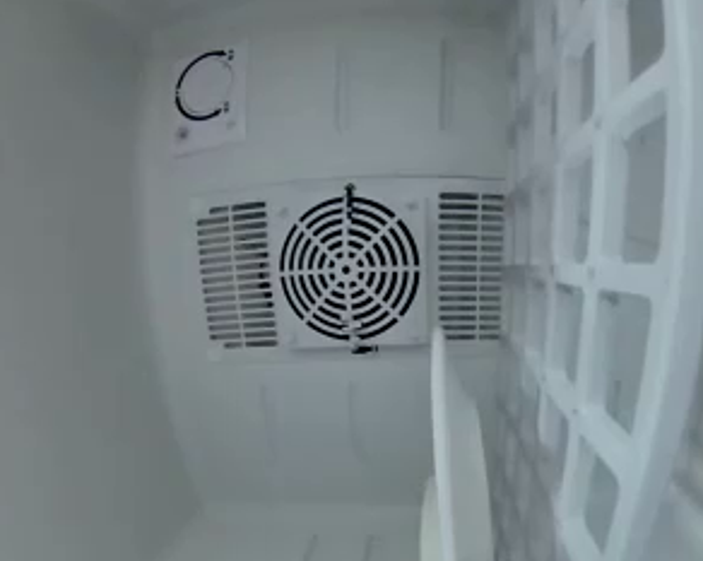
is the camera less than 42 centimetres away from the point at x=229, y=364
Yes.
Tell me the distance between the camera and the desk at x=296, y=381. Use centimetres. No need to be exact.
I can't see the desk here.
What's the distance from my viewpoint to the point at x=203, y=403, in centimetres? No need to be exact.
24 centimetres.
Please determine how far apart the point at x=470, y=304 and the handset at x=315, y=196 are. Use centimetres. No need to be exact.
I'd need a view that shows the handset, and this one doesn't.
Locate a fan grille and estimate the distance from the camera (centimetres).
x=350, y=268, 21 centimetres
